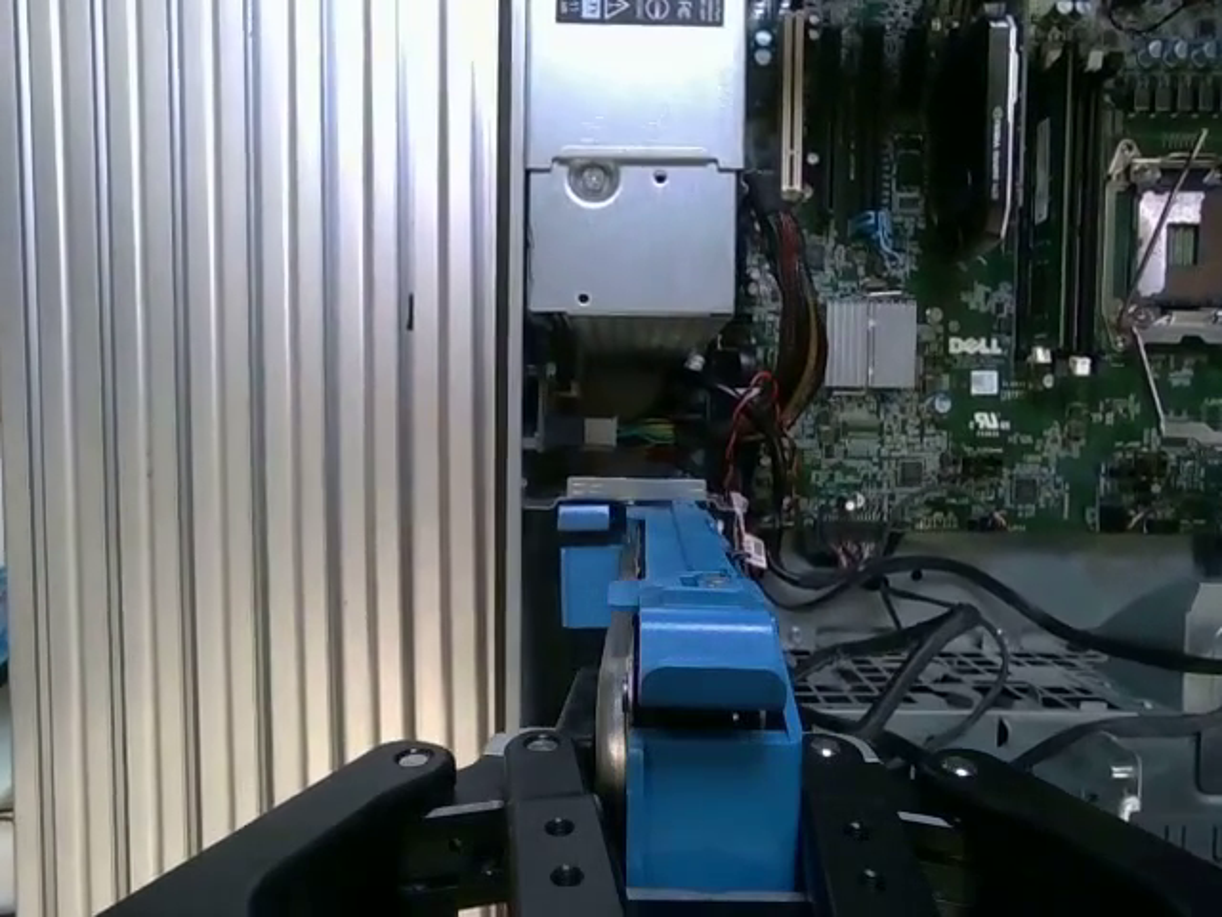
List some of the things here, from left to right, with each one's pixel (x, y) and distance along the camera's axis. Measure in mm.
1. black cable: [779, 570]; 374 mm
2. black cable: [825, 585]; 370 mm
3. black cable: [948, 738]; 300 mm
4. green motherboard: [1068, 369]; 356 mm
5. black cable: [1161, 725]; 261 mm
6. cpu socket: [1161, 258]; 369 mm

